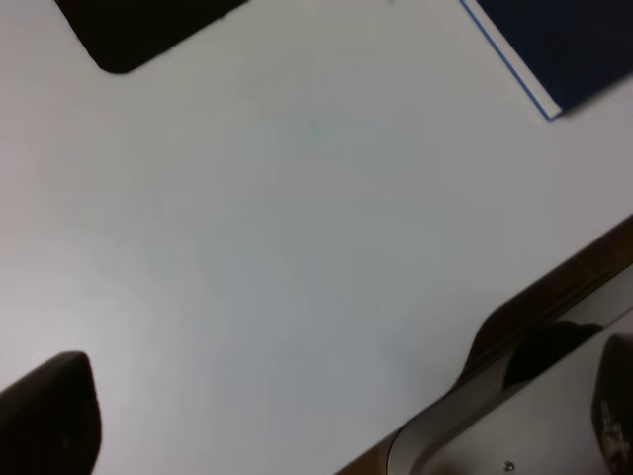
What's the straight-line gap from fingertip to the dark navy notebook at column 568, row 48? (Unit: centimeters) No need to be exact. I estimate 36 cm.
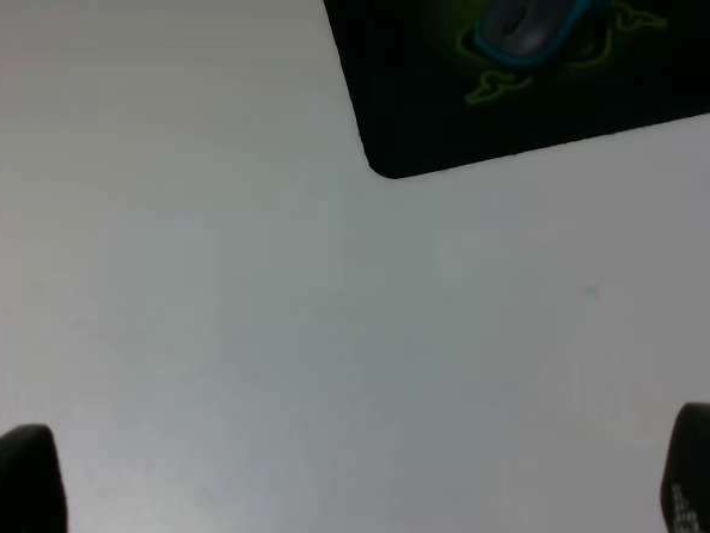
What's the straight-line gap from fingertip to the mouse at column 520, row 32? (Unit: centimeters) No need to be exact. I estimate 42 cm.
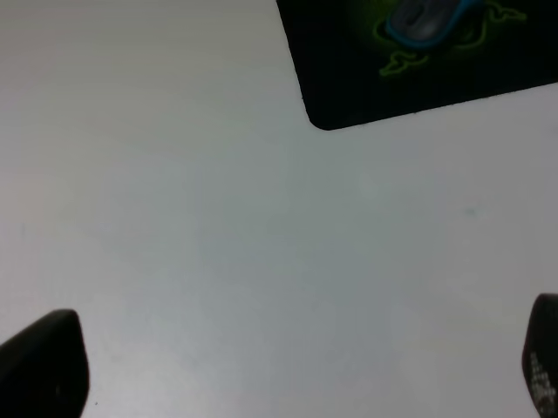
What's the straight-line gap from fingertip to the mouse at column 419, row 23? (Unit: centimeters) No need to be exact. I estimate 42 cm.
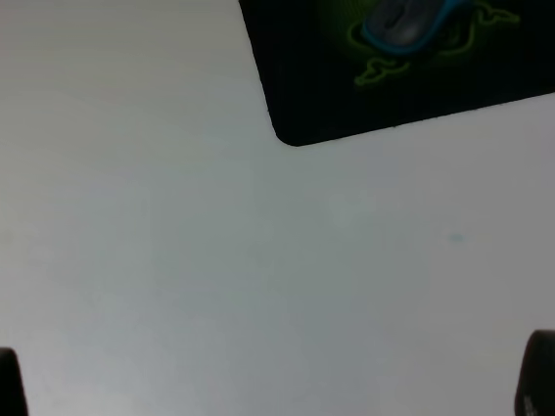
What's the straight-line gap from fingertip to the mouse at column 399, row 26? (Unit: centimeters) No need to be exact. I estimate 42 cm.
